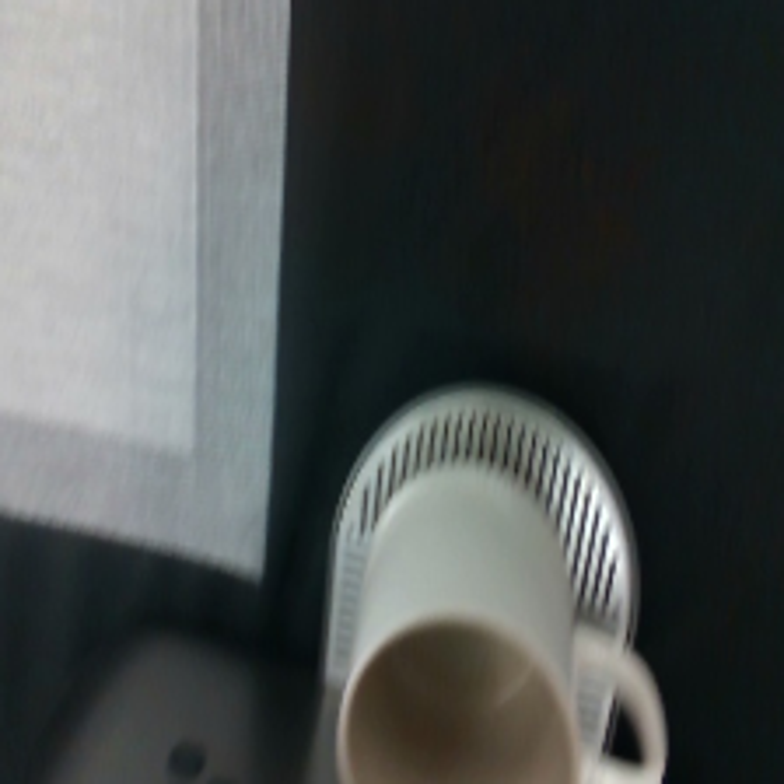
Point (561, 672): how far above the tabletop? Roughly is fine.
0.10 m.
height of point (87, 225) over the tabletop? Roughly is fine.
0.00 m.
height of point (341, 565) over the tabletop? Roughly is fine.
0.02 m.
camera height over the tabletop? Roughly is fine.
0.39 m.
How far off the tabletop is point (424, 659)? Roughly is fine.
0.03 m.
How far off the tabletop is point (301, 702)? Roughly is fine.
0.03 m.
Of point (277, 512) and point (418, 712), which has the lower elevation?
Point (277, 512).
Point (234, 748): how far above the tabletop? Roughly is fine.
0.07 m.
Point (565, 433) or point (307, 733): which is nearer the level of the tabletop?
Point (565, 433).
